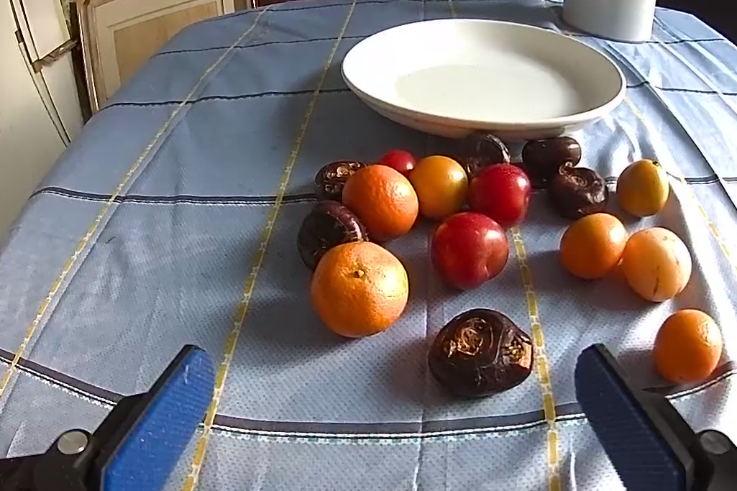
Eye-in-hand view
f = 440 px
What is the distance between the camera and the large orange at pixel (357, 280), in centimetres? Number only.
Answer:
19.9
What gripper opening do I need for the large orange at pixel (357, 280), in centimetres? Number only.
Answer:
4.6
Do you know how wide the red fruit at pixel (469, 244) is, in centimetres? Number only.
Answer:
4.0
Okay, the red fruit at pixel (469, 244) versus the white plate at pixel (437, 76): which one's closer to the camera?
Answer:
red fruit
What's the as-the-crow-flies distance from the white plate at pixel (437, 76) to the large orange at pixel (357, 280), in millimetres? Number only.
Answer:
287
